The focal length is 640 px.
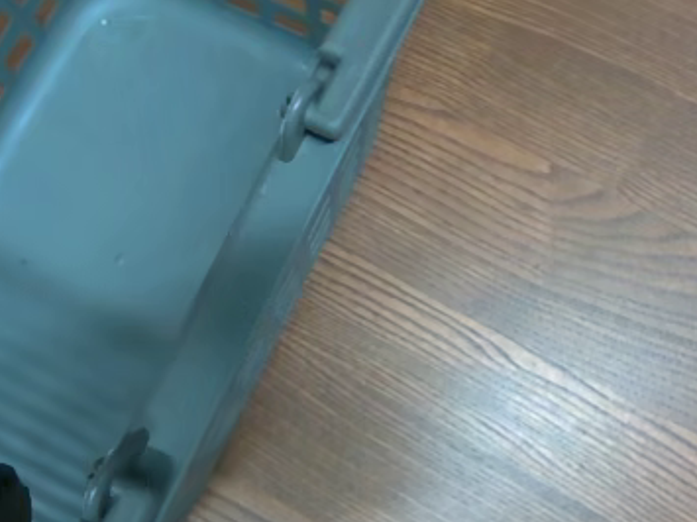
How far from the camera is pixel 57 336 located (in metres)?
0.419

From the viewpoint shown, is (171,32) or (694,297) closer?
(694,297)

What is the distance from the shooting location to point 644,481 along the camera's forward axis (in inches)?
15.42

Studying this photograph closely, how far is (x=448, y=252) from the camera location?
0.428m

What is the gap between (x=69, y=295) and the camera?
0.424 meters

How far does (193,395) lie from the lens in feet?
0.479

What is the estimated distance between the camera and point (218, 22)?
0.457 m

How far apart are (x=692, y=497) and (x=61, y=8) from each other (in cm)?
53.0

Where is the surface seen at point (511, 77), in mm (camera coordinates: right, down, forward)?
(116, -130, 451)

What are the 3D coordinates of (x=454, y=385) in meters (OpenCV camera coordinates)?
(0.069, 0.081, 0.410)

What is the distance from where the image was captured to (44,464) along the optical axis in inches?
15.87

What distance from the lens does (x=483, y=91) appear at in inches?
17.73

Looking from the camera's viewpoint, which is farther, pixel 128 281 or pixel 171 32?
pixel 171 32

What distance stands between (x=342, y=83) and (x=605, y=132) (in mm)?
342

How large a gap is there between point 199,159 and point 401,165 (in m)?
0.138

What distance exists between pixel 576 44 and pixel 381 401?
287 millimetres

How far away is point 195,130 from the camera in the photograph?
444 millimetres

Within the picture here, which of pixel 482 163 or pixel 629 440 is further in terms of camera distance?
pixel 482 163

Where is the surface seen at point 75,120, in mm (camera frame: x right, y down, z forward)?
(-189, -97, 450)

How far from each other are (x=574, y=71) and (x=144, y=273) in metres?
0.329

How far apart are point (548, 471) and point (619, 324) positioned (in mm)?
106
